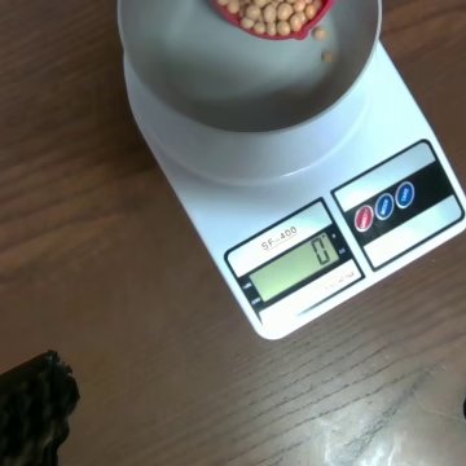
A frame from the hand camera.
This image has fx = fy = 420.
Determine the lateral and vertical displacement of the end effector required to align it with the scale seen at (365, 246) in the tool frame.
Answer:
The alignment correction needed for the scale seen at (365, 246) in the gripper frame is 5.7 cm right and 4.7 cm down.
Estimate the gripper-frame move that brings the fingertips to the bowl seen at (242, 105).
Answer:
Using the gripper's own axes, the move from the fingertips to the bowl seen at (242, 105) is 1.5 cm left, 3.4 cm up and 16.4 cm forward.
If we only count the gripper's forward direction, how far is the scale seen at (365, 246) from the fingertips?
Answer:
The forward offset of the scale from the gripper's fingertips along the gripper's pointing direction is 15.4 cm.
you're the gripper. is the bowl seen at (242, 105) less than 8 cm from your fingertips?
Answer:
no
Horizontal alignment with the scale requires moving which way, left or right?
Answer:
Relative to the gripper, the scale is on the right.
